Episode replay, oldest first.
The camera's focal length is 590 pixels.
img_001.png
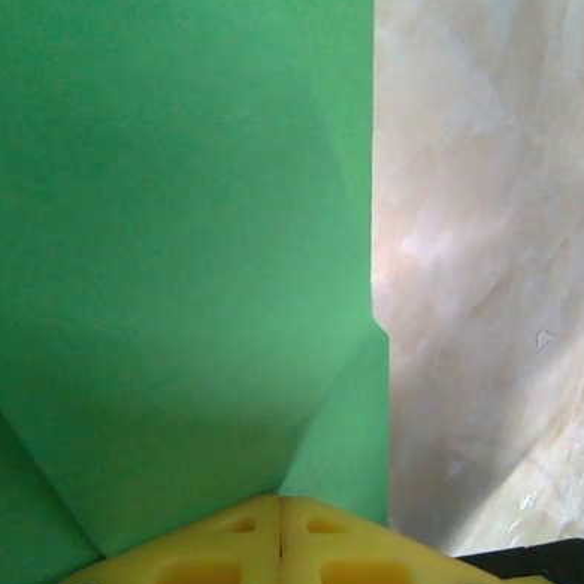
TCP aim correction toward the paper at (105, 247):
Left: 19mm, up: 50mm
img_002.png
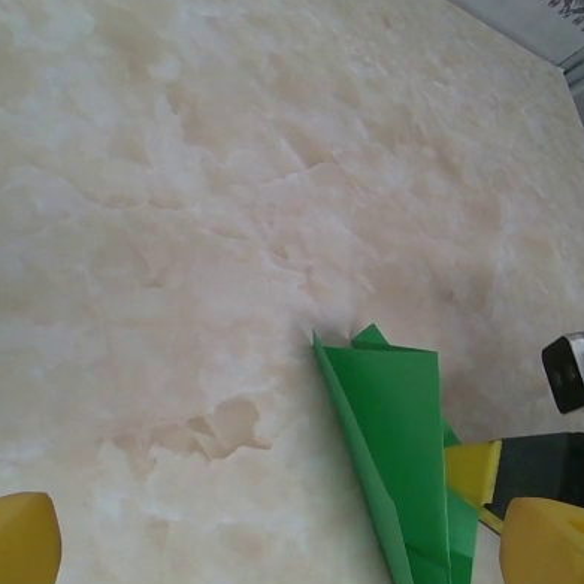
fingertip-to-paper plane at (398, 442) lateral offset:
Right: 59mm
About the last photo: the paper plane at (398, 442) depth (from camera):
293mm
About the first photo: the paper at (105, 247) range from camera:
64mm
